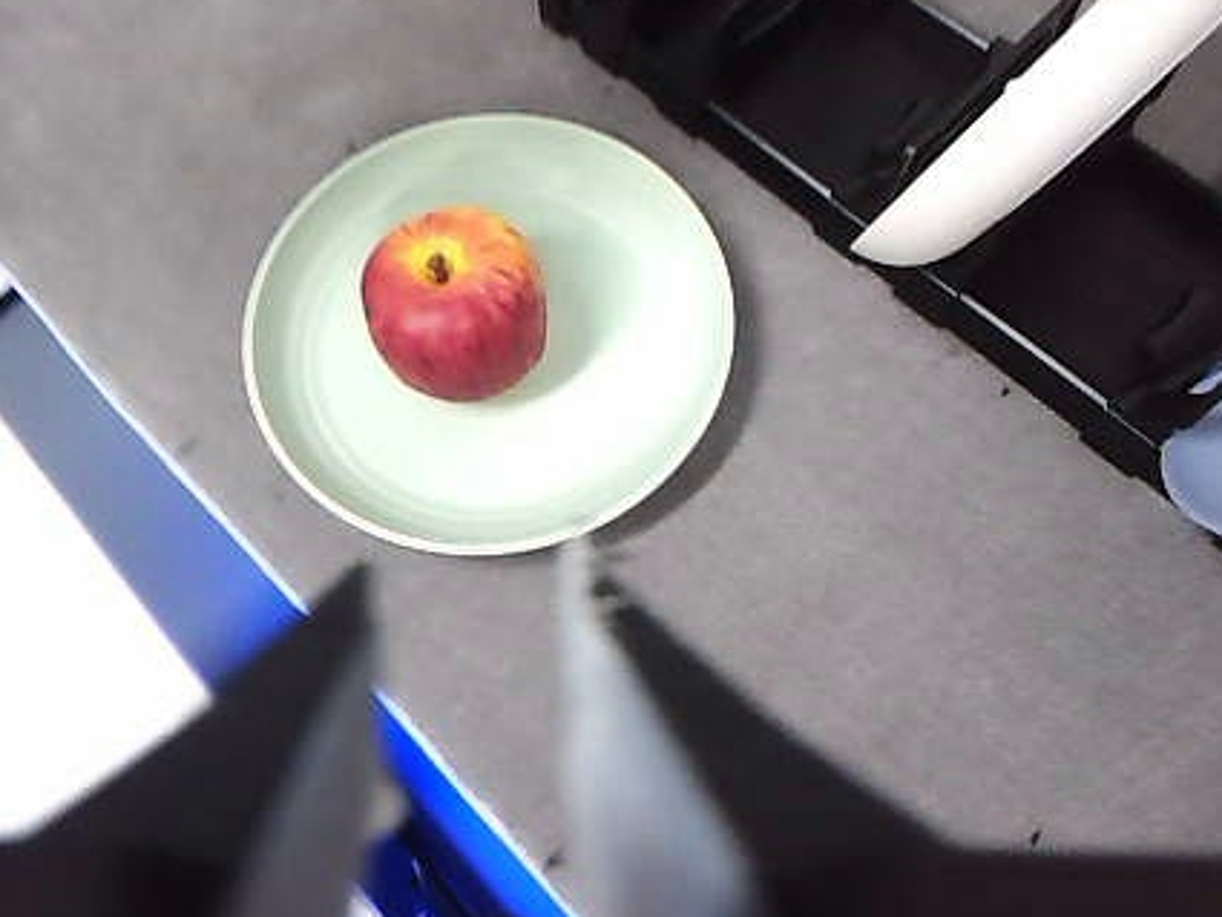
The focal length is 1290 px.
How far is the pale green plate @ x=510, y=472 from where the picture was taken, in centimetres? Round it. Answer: 52
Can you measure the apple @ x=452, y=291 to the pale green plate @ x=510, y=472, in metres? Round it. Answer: 0.08
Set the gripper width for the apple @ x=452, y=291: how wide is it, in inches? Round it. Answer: 3
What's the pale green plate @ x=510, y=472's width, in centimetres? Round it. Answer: 20
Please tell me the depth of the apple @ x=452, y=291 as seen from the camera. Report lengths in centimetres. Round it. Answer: 48
